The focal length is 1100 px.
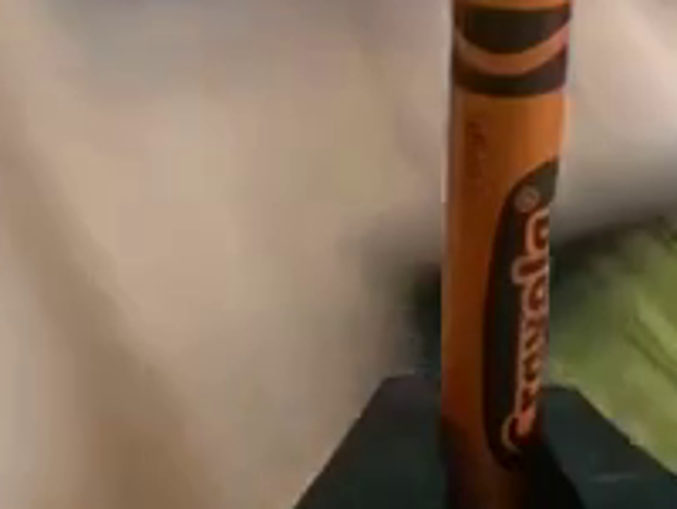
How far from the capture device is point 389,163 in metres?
0.298

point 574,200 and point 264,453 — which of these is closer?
point 264,453

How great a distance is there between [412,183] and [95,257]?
0.086m

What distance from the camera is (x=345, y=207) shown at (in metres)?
0.294

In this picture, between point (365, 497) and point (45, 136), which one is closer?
point (365, 497)

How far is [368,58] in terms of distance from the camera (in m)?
0.302

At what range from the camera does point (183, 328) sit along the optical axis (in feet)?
0.918

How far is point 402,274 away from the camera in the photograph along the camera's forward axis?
29.3cm

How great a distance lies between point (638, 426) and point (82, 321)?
0.479ft

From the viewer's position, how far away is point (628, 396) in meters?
0.287

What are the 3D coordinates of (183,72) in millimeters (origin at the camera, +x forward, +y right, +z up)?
(292, -40, 48)

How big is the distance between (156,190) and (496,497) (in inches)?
8.03

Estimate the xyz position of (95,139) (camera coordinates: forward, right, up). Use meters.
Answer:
(0.284, -0.061, 0.029)

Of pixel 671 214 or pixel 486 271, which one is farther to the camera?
pixel 671 214

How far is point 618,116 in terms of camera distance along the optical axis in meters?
0.314

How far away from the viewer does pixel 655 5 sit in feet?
1.059

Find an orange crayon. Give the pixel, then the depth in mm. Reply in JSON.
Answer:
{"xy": [503, 237], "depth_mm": 85}
